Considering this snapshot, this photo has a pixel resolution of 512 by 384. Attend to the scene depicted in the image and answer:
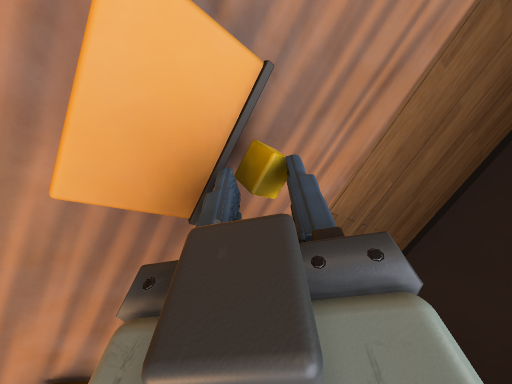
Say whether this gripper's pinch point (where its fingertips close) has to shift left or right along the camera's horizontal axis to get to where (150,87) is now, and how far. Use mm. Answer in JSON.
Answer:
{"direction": "left", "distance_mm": 62}

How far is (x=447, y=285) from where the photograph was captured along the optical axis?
2.400m

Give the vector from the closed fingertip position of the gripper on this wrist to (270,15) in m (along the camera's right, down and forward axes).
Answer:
(0.007, -0.131, 0.004)

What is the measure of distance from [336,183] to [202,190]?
212mm

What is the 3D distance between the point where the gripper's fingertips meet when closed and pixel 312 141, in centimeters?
11.5

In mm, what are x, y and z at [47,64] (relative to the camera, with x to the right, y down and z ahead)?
(-133, -81, 128)

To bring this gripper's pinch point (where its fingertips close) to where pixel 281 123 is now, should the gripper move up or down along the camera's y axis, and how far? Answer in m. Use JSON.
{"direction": "up", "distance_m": 0.061}

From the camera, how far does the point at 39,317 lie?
21.2 cm

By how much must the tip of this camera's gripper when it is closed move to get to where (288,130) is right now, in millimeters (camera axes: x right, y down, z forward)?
(31, -55, 63)

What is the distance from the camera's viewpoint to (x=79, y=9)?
122 millimetres

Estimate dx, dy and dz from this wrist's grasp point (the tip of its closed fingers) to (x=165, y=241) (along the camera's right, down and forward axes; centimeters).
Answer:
(-10.7, 6.8, 7.0)

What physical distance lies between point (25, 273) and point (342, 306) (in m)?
0.274

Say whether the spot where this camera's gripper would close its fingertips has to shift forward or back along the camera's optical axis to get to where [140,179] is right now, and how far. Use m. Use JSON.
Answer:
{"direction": "back", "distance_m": 0.026}

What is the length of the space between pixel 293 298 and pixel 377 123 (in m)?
0.300

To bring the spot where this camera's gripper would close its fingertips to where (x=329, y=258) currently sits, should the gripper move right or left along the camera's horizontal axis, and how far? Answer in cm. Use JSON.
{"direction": "right", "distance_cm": 2.0}

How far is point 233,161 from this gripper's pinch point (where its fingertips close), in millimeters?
65

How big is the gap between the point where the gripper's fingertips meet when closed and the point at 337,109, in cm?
14.4

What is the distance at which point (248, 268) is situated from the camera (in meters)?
0.045

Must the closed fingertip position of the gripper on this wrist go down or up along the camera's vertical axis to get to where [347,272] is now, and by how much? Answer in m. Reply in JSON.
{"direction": "down", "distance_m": 0.037}

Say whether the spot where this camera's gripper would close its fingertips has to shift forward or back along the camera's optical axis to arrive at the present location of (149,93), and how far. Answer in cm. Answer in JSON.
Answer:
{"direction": "back", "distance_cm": 4.7}
